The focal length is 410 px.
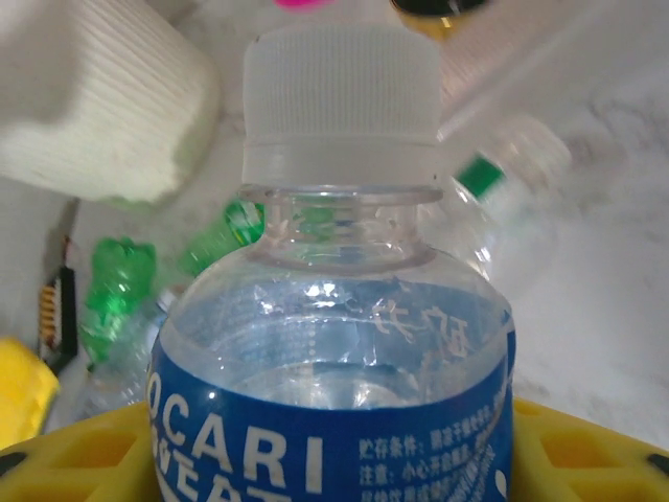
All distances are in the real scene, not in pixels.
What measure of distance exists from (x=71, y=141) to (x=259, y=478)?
0.42 metres

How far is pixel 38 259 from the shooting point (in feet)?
2.18

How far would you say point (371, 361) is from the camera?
6.5 cm

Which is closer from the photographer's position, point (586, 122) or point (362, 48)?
point (362, 48)

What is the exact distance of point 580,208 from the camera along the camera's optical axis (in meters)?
0.23

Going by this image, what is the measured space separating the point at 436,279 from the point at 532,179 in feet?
0.53

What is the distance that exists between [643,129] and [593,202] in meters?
0.05

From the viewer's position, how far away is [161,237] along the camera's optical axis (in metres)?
0.47

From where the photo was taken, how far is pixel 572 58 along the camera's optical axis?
25.2 cm

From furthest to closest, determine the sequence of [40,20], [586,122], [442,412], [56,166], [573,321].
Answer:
[56,166] → [40,20] → [586,122] → [573,321] → [442,412]

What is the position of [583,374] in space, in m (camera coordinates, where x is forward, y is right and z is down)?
(0.206, 0.126, 0.061)

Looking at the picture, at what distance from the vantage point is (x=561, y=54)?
256mm

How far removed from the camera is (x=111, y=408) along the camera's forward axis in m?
0.38

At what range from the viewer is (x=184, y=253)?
34.4cm

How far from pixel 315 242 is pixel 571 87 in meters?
0.24

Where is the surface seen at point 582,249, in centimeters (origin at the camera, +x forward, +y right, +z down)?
(22.1, 13.5, -0.3)

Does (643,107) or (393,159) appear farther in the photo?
(643,107)

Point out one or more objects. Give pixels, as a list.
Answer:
- clear blue-labelled bottle (335, 314)
